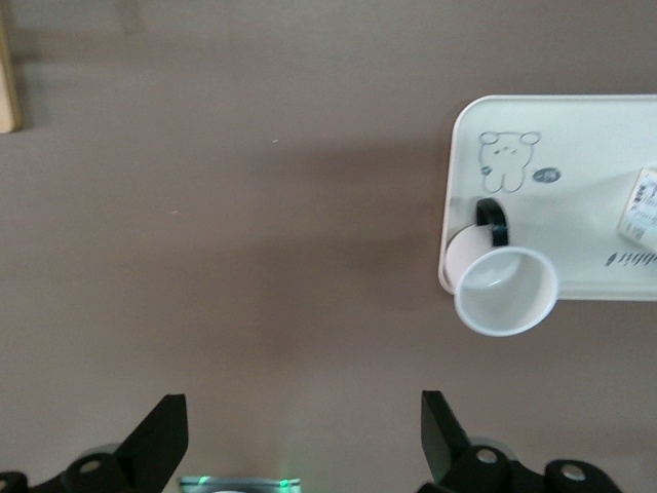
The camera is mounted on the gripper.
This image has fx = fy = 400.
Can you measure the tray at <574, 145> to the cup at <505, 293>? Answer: about 16.8 cm
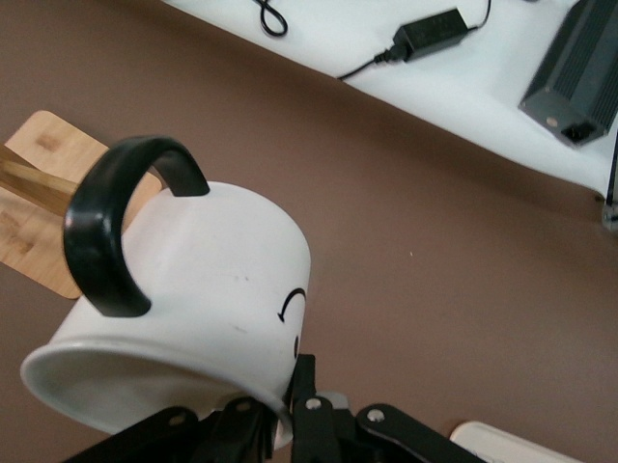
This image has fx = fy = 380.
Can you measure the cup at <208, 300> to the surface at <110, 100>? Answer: about 42.7 cm
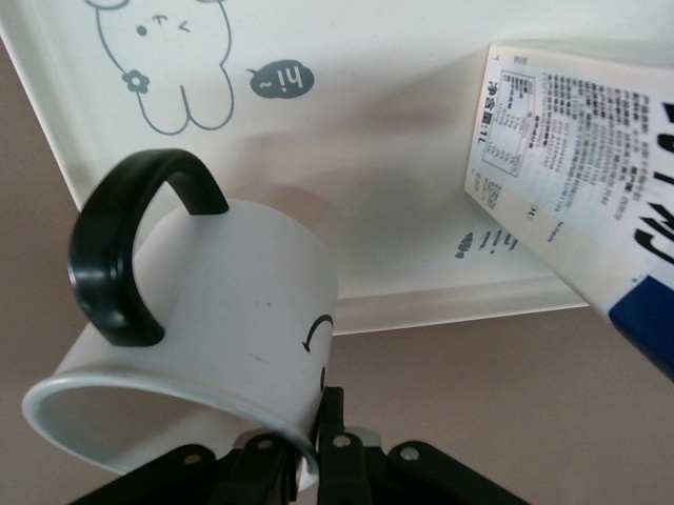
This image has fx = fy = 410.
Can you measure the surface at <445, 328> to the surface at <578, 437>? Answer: about 18.2 cm
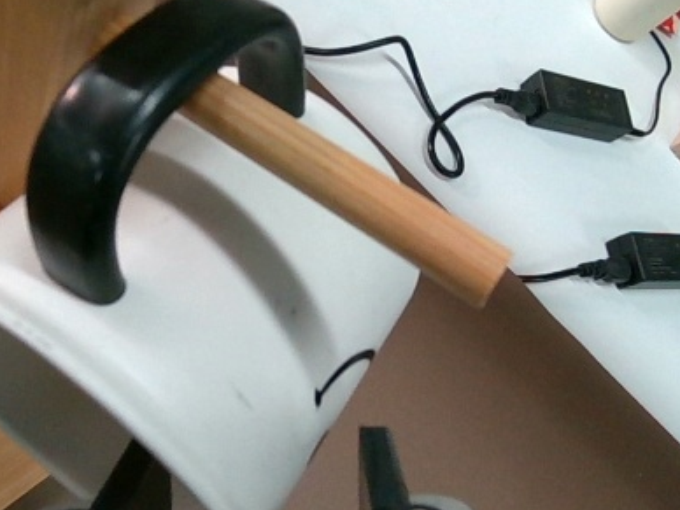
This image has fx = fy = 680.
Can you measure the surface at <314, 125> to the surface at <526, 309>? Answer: about 43.0 cm
